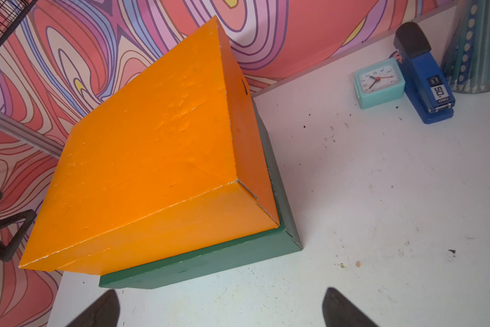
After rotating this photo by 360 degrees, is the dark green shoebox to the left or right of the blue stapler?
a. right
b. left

b

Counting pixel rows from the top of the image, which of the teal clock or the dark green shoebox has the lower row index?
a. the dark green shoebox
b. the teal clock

b

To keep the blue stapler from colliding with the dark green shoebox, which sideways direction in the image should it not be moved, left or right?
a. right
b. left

b

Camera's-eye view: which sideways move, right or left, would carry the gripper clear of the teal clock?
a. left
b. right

a

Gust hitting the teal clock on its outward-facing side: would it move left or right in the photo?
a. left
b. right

a

